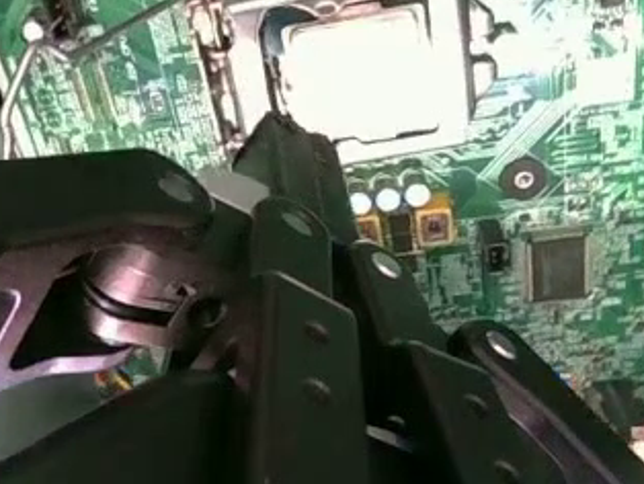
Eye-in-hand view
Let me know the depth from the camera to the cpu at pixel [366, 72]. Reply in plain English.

I'd say 19.4 cm.

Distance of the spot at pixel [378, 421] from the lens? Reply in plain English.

It's roughly 10.3 cm from the lens.

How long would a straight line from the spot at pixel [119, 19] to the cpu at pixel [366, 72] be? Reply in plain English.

My estimate is 6.1 cm.

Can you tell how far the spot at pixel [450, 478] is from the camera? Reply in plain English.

Close to 8.5 cm.

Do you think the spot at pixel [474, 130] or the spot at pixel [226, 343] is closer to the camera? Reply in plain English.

Going with the spot at pixel [226, 343].

